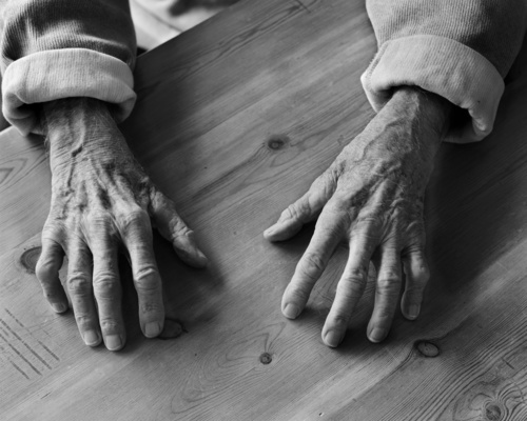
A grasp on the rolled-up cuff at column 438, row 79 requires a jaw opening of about 11.5cm.
